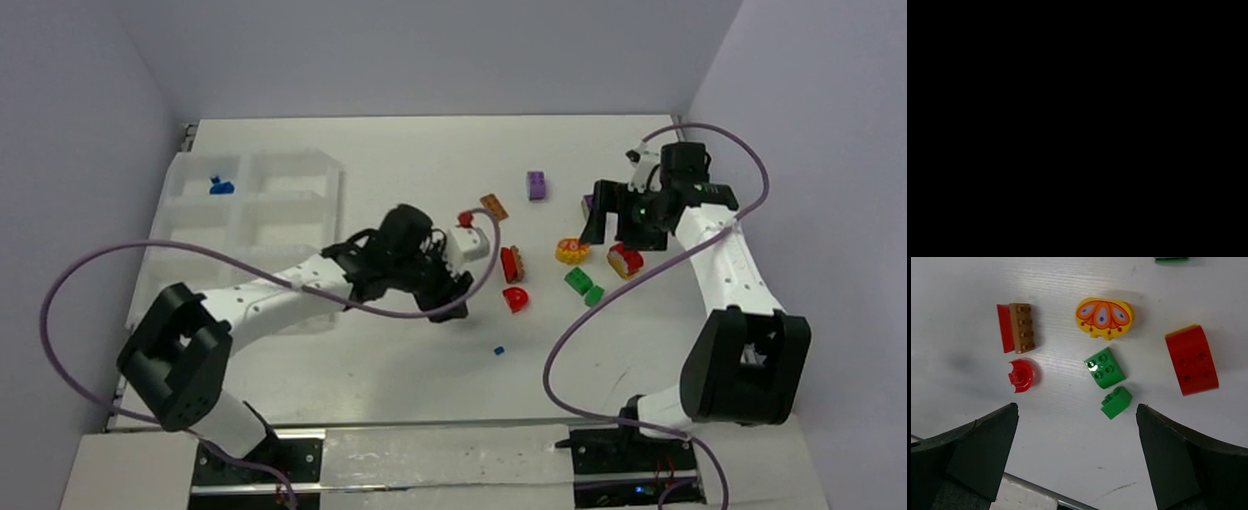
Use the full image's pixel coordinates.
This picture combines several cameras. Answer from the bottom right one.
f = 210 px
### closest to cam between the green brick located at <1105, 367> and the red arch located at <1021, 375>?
The green brick is the nearer one.

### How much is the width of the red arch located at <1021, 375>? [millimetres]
Around 39 millimetres across.

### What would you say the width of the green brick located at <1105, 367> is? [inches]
Somewhere near 1.4 inches.

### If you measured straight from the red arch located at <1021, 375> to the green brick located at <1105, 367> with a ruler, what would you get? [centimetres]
approx 13.1 centimetres

